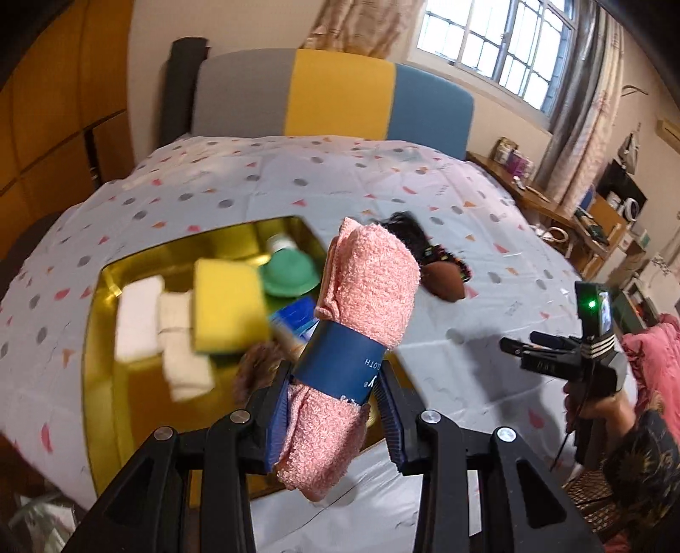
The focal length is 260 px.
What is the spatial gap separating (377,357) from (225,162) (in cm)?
60.7

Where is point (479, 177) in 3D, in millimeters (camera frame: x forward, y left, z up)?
(674, -462, 381)

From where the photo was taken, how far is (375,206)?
486 millimetres

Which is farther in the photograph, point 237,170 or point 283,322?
point 237,170

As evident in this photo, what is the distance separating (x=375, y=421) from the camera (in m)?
0.217

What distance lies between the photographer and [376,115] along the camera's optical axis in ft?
2.595

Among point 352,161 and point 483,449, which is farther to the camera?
point 352,161

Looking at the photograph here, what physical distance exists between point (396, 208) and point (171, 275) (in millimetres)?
422

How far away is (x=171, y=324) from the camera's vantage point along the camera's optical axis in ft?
0.708

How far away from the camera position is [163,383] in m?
0.206

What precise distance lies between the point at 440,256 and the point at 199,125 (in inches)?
38.37

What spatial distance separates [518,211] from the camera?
62.2 centimetres

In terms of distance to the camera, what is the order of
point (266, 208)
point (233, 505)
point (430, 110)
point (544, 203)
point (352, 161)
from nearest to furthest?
1. point (233, 505)
2. point (266, 208)
3. point (352, 161)
4. point (430, 110)
5. point (544, 203)

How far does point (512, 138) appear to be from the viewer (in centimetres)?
106.5

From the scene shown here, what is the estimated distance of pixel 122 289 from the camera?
0.258 metres

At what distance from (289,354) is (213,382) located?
75mm

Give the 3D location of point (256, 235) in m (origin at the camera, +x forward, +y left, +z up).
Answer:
(0.316, 0.099, 0.079)

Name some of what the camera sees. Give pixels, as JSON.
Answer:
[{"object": "navy paper band", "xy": [341, 360]}, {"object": "gold-lined box", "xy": [102, 340]}]
